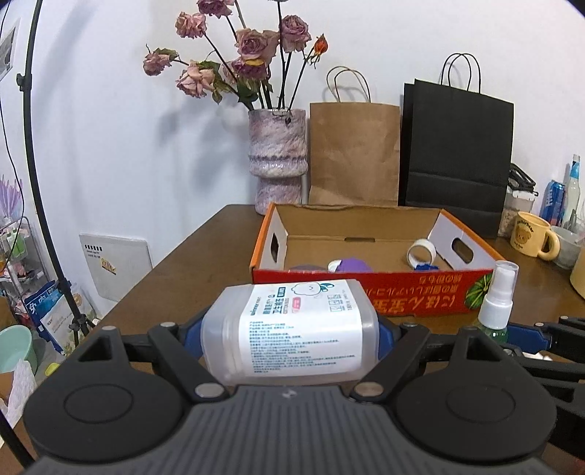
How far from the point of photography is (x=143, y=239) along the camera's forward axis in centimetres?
86.8

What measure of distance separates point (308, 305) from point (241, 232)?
0.447m

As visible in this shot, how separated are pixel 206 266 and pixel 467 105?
1.973 feet

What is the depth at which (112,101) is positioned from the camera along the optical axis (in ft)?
2.185

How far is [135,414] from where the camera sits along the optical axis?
4.4 centimetres

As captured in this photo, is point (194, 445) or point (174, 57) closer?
point (194, 445)

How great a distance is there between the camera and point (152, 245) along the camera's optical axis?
87.1cm

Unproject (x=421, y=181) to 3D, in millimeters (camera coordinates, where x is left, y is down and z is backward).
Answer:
(-275, -132, -517)

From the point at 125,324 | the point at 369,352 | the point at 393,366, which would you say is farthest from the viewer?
the point at 125,324

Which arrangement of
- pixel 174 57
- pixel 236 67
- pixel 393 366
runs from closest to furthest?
pixel 393 366, pixel 236 67, pixel 174 57

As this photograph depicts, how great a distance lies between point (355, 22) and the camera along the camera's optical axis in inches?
18.90

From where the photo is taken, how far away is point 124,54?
59.0 centimetres

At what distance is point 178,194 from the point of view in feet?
2.516

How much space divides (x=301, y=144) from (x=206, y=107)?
30.2 cm

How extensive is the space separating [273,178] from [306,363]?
1.674 feet

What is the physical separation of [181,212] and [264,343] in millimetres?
780

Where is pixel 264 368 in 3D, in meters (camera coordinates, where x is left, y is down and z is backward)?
(0.010, 0.047, -0.096)

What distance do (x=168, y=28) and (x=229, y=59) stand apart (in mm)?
249

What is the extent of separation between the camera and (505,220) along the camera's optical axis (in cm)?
51.1

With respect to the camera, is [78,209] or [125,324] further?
[78,209]

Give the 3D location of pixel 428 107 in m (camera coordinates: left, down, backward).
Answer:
(-0.281, -0.277, -0.455)

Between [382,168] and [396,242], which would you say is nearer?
[396,242]

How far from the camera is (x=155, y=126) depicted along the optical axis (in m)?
0.687
